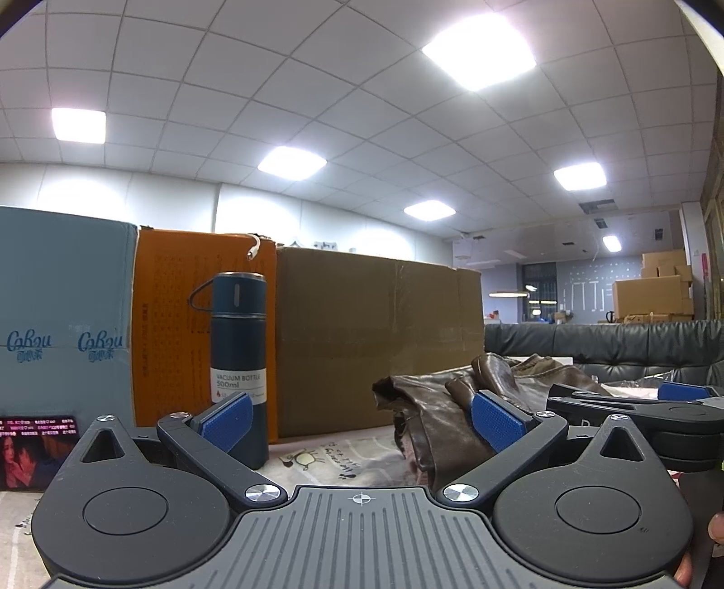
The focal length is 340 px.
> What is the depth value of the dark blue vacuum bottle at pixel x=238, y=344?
33.7 cm
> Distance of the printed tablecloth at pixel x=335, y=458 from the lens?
36.7 cm
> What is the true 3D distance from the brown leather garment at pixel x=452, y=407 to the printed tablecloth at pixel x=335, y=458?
16.2 cm
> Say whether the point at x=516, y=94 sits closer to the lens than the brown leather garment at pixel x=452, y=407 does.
no
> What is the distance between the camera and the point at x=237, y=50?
155.9 cm
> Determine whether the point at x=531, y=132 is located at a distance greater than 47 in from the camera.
yes
